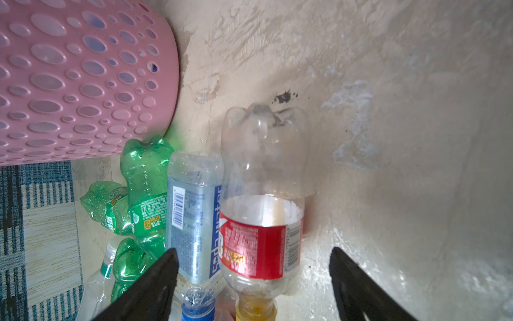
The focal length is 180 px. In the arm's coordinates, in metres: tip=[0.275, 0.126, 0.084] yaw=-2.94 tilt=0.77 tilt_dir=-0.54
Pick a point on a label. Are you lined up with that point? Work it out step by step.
Label: at (259, 251)
Where the gripper would land if it went straight down: (265, 250)
Offset right in the picture ≈ -0.004 m
Offset up in the picture ≈ -0.001 m
Picture right, in the arm's axes = (cos(yaw), sin(yaw)) = (cos(-2.94), sin(-2.94)) = (-0.980, -0.200)
Picture up, in the arm's axes = (-sin(yaw), cos(yaw)) = (0.200, -0.980)
Move = offset right × picture right + offset up × picture up = -0.004 × (-0.980, -0.200) + (-0.001) × (0.200, -0.980) = (0.004, 0.002) m
Target = tip + move = (0.275, 0.126) + (0.004, 0.002) = (0.279, 0.128) m
Length of the move = √(0.004² + 0.002²) = 0.004 m
Lined up (within 0.02 m)? 0.004 < 0.02, so yes
